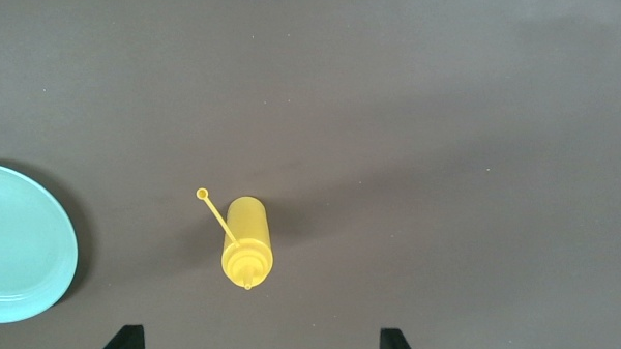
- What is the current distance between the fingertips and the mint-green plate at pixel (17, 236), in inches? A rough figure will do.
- 18 in
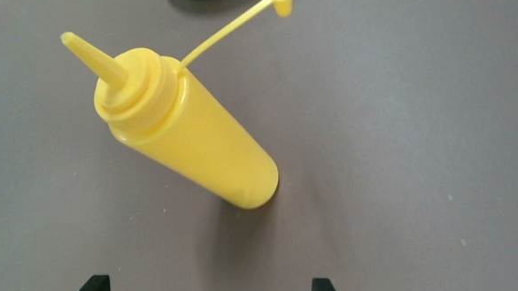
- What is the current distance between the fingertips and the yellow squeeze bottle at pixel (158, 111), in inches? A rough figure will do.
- 3 in
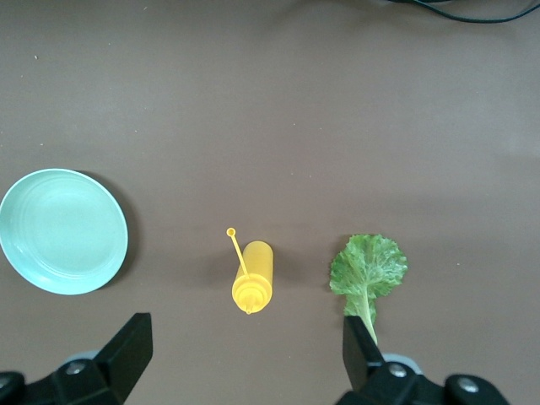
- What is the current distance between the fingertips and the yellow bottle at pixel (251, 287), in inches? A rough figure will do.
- 8 in
